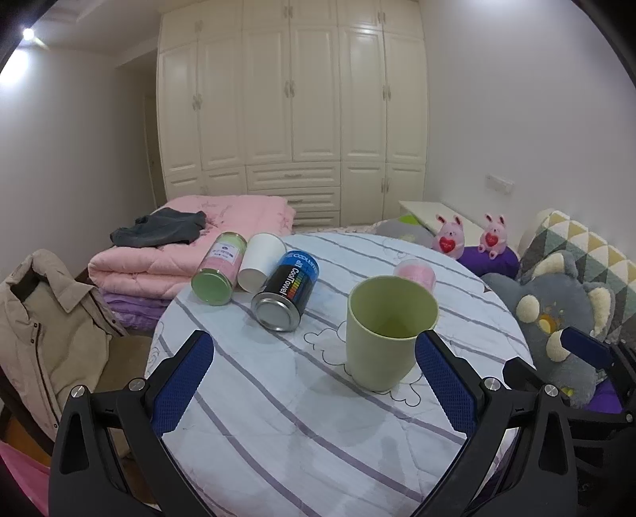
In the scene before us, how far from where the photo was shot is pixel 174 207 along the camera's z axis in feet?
4.375

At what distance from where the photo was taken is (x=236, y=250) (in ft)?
1.280

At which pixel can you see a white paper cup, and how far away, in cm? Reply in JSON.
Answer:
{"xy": [258, 259], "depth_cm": 36.5}

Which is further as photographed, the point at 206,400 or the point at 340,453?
the point at 206,400

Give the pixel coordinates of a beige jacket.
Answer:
(44, 338)

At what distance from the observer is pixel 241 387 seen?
0.223 meters

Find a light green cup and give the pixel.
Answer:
(388,332)

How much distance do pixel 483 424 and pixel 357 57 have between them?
2.242 m

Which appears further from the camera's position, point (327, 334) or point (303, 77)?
point (303, 77)

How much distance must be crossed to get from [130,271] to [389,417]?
1.078m

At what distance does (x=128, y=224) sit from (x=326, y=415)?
336.4 centimetres

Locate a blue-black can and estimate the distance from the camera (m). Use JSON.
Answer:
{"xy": [288, 294], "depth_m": 0.285}

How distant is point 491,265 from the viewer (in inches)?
28.28

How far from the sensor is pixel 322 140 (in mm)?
1817

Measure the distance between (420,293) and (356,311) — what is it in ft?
0.204

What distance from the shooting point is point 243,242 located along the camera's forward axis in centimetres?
42.6

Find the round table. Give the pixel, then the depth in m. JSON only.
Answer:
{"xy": [310, 430], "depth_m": 0.184}

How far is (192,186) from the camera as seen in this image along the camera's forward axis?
1916mm

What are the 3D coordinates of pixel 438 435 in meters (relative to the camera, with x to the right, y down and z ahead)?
(0.116, 0.161, 0.161)

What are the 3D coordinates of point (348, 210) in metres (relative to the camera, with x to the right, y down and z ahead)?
(0.316, -0.448, 2.115)

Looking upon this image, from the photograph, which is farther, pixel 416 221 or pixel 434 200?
pixel 434 200

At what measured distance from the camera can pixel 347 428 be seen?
0.604ft

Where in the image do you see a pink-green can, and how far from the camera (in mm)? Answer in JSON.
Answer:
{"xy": [217, 271], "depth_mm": 326}
